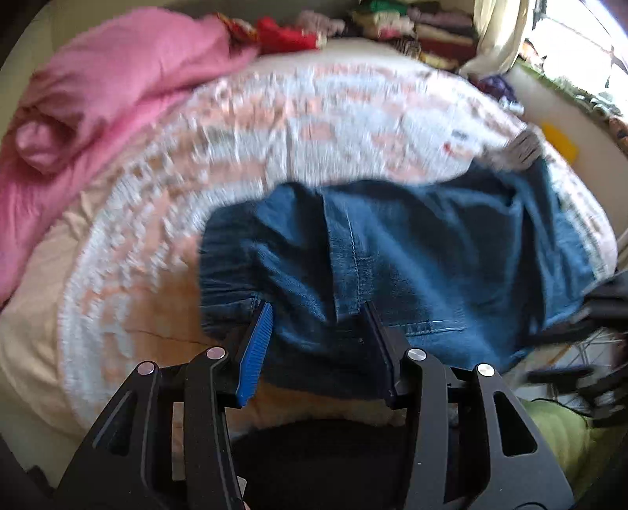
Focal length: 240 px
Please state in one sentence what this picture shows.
A black robotic gripper is positioned before a blue denim garment lying on a bed with a patterned cover.

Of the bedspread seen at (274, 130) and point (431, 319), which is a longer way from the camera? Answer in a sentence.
As for the bedspread seen at (274, 130) and point (431, 319), the farther away is the bedspread seen at (274, 130).

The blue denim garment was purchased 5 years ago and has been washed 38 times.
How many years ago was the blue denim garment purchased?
The blue denim garment was purchased 5 years ago.

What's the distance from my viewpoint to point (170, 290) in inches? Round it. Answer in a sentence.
Point (170, 290) is at a depth of 7 inches.

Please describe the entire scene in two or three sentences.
A blue denim garment is spread over a bed with a patterned cover in peach and white, and a bundle of pink fabric lies to the left. Piles of folded textiles are visible at the far side, near a bright window with a pale curtain. Black gripper parts occupy the foreground, and another dark mechanical device is partly visible at the right edge.

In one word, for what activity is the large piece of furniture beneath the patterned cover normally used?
Sleeping

